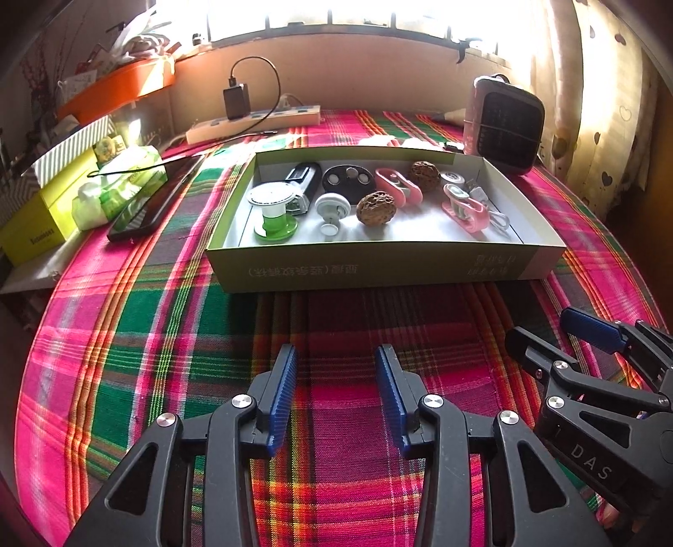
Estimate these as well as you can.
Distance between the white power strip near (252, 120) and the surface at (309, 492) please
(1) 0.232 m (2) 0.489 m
2
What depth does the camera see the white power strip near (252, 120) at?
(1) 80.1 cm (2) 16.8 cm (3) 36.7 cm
3
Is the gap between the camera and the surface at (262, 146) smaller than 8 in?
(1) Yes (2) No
2
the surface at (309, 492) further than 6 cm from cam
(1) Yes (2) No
1
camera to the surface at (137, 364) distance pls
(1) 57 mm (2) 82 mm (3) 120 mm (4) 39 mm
3
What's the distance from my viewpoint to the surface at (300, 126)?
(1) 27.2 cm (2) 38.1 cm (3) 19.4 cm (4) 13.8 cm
2
